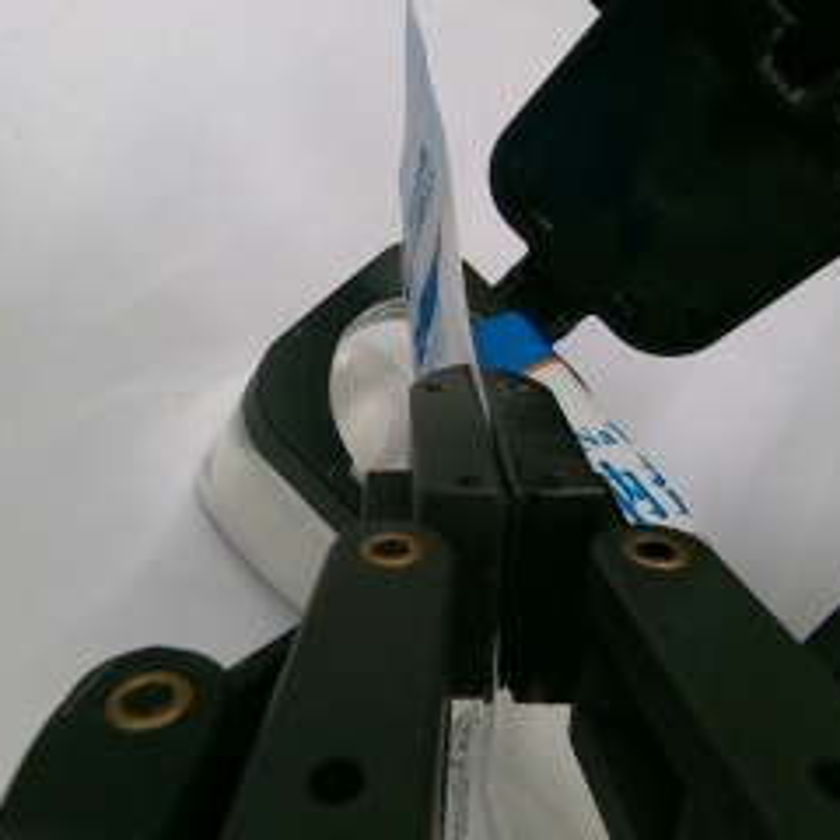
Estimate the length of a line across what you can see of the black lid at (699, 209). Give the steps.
True size ≈ 7.2 cm
Opposite edges: (557, 67), (783, 293)
Apparent size = √((783 - 557)² + (293 - 67)²) = 320 px
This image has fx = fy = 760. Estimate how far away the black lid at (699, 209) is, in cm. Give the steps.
Distance = focal length × true size / apparent size = 760 × 7.2 / 320 = 17.1 cm
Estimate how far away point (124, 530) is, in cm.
21.7
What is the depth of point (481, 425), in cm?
10.1
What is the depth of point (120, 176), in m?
0.258
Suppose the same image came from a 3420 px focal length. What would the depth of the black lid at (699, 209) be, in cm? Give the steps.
Distance = focal length × true size / apparent size = 3420 × 7.2 / 320 = 77.0 cm
